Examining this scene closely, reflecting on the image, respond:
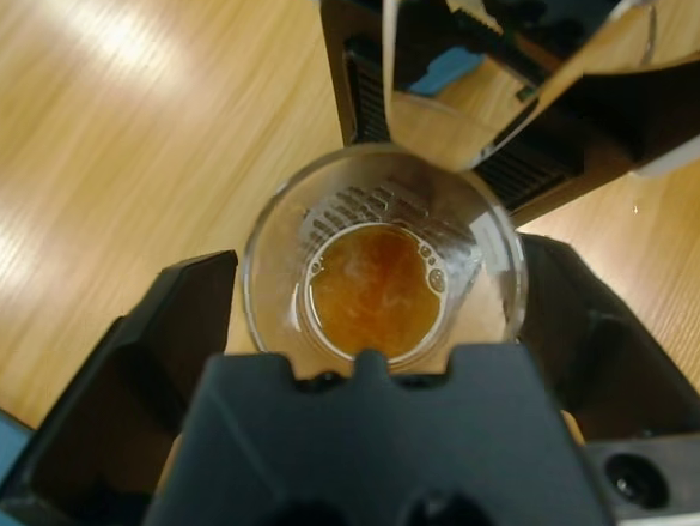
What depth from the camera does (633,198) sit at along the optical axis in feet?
0.67

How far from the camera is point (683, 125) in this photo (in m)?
0.07

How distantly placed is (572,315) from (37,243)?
0.26m

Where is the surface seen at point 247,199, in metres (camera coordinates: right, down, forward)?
(-0.058, -0.036, 0.206)

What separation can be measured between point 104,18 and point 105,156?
9.1 centimetres

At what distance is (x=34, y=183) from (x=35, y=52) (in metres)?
0.09

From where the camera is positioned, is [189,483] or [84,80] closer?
[189,483]

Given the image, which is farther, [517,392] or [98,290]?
[98,290]

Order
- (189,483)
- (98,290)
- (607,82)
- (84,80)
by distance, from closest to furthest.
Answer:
(189,483)
(607,82)
(98,290)
(84,80)

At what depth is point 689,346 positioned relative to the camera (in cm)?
18.9

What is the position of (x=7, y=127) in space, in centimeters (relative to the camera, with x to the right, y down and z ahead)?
(-20.4, -8.0, 21.5)

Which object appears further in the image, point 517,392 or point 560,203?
point 560,203

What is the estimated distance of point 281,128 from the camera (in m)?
0.21

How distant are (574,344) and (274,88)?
20.8cm

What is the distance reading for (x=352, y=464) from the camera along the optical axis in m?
0.04

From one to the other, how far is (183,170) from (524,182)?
0.18 metres

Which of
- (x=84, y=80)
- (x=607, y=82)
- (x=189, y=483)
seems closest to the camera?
(x=189, y=483)

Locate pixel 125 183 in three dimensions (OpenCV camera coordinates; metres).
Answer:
(-0.128, -0.045, 0.208)

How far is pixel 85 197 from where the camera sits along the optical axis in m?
0.21

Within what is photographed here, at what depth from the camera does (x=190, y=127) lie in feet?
0.70

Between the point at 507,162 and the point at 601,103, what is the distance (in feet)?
0.09

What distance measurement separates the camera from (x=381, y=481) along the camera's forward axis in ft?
0.13

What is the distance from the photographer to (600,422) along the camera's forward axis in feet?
0.25
